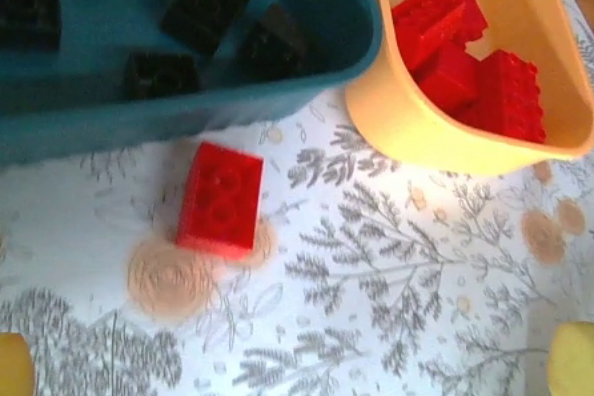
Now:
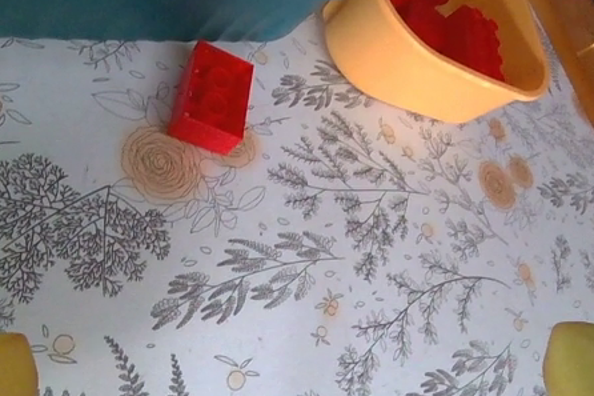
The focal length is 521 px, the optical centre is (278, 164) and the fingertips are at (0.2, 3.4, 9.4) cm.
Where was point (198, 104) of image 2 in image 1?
[205, 213]
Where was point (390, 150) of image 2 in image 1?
[421, 217]
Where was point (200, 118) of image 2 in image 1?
[207, 227]
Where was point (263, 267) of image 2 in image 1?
[281, 377]
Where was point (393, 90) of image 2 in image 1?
[420, 154]
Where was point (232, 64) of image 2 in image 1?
[239, 162]
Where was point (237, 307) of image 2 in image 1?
out of view
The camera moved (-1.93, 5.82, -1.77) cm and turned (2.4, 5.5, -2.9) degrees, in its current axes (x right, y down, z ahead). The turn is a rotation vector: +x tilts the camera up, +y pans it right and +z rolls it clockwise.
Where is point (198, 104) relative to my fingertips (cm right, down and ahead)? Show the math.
Same point in image 1: (205, 213)
Lens distortion: small
Without the rotation = (205, 213) rotated by (-2.4, -5.5, 2.9) degrees = (150, 231)
Disparity in y = 231 - 104 = 127 px
Pixels from centre = 231 - 164 = 67 px
Depth = (focal length * move down - pixels from centre * move ahead) / disparity = (521 * 5.82 - 67 * (-1.77)) / 127 = (3032.22 - (-118.59)) / 127 = 3150.81 / 127 = 24.8 cm
Right of the camera = (x - centre x) * depth / focal length = (198 - 278) * 24.8 / 521 = -3.8 cm
Down from the camera = (y - centre y) * depth / focal length = (104 - 164) * 24.8 / 521 = -2.9 cm
From the fingertips = (right, down, depth) - fingertips = (-3.8, -2.9, 24.8) - (0.2, 3.4, 9.4) = (-4.0, -6.3, 15.4) cm
Would the fingertips close on that exact spot? no
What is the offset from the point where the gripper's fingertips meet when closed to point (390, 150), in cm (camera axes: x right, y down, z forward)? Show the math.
Same point in image 1: (421, 217)
Lens distortion: small
Without the rotation = (421, 217) rotated by (-2.4, -5.5, 2.9) degrees = (366, 244)
Disparity in y = 244 - 150 = 94 px
Pixels from centre = 244 - 164 = 80 px
Depth = (focal length * move down - pixels from centre * move ahead) / disparity = (521 * 5.82 - 80 * (-1.77)) / 94 = (3032.22 - (-141.6)) / 94 = 3173.82 / 94 = 33.8 cm
Right of the camera = (x - centre x) * depth / focal length = (390 - 278) * 33.8 / 521 = 7.3 cm
Down from the camera = (y - centre y) * depth / focal length = (150 - 164) * 33.8 / 521 = -0.9 cm
From the fingertips = (right, down, depth) - fingertips = (7.3, -0.9, 33.8) - (0.2, 3.4, 9.4) = (7.1, -4.3, 24.4) cm
Would the fingertips close on that exact spot? no
